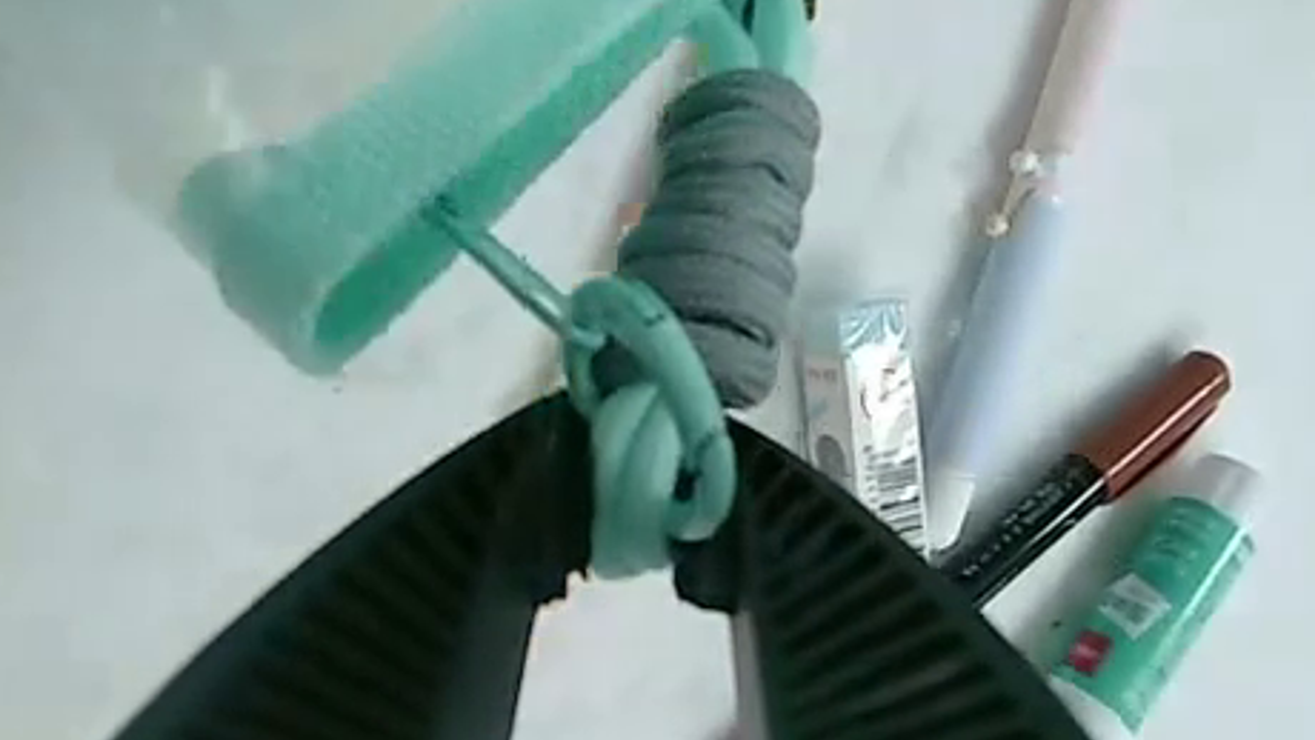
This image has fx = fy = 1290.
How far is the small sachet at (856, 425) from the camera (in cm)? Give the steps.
Real size ≈ 2.3 cm
Edges: (800, 430), (917, 421)
Size in pixels = sqrt((917 - 800)^2 + (430 - 421)^2) = 117 px
Depth = focal length * real size / size in pixels = 1290 * 2.3 / 117 = 25.4 cm
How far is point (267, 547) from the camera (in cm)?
21.3
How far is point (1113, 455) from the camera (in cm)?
27.2
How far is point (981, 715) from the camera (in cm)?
9.1
